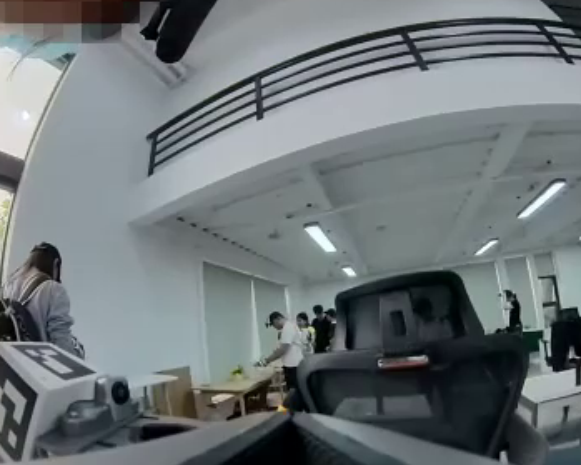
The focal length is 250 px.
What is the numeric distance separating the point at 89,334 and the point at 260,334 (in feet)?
8.98

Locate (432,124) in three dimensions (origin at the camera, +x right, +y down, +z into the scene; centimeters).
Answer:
(97.3, -80.4, 163.7)

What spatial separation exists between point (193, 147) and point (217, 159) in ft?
2.10

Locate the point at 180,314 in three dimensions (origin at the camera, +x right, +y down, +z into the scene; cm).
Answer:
(-132.0, 92.2, 275.3)

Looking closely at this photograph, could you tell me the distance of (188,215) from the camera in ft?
9.96

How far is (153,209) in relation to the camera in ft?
7.85

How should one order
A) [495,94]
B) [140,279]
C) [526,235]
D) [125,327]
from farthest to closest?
[526,235] > [140,279] > [125,327] > [495,94]

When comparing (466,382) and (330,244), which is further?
(330,244)

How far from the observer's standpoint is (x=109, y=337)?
6.187ft

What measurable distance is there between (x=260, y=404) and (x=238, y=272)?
2.07 m

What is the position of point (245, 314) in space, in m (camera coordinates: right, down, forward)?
(-0.747, 1.305, 3.909)

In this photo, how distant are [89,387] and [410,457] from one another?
0.674 ft

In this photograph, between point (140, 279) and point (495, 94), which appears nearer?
point (495, 94)

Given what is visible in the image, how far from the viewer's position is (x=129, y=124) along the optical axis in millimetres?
2699

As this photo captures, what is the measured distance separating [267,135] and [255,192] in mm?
783

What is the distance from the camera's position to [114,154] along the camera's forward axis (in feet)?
8.03

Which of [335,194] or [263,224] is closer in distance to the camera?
[335,194]

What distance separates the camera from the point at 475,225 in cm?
365.9

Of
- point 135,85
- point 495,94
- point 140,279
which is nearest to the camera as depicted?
point 495,94

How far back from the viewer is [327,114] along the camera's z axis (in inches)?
74.48

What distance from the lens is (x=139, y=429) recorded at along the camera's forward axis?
0.13 meters

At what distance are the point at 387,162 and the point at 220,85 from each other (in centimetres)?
203.7

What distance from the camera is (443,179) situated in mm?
2658
